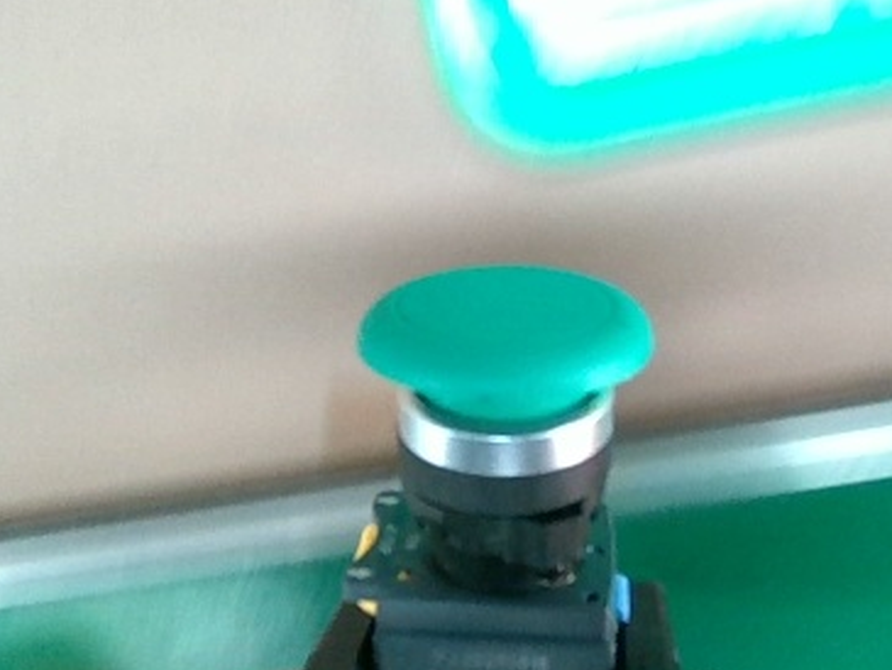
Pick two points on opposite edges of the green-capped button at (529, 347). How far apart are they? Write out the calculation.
Actual size: about 4.1 cm
Endpoints: (360, 347), (651, 347)
Size in the image = 651 - 360 = 291 px
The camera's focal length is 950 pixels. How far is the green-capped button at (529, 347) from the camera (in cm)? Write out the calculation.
Depth = focal length * actual size / size in the image = 950 * 4.1 / 291 = 13.4 cm
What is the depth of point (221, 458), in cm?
27.0
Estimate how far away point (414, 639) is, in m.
0.130
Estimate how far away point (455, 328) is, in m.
0.135
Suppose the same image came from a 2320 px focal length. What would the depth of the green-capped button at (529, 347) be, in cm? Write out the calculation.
Depth = focal length * actual size / size in the image = 2320 * 4.1 / 291 = 32.7 cm
